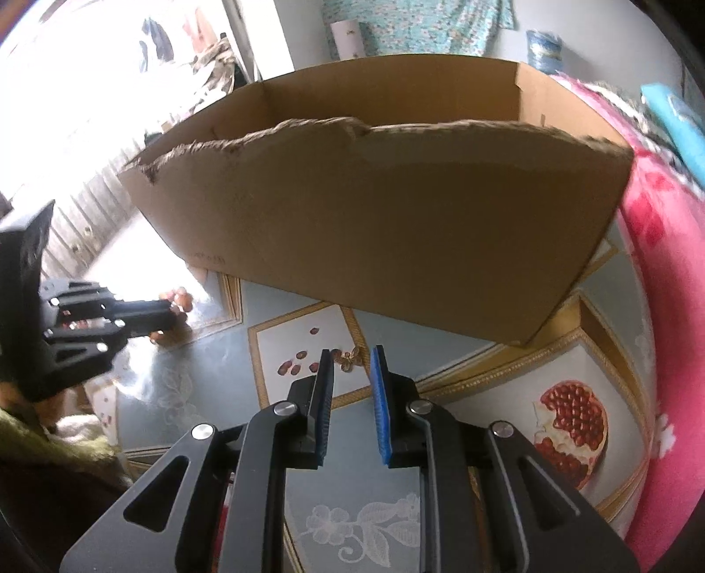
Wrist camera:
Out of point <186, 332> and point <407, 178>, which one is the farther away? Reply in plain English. Point <186, 332>, by depth.
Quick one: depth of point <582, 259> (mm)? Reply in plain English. Estimated at 66 millimeters.
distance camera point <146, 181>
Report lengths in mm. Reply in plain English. Around 127 millimeters.
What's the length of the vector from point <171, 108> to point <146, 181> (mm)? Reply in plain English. ~2704 millimeters
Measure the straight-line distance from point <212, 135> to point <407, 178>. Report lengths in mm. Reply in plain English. ~254 millimeters
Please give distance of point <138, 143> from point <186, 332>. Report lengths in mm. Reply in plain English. Somewhere around 2581 millimeters.
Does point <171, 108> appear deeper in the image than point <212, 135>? yep
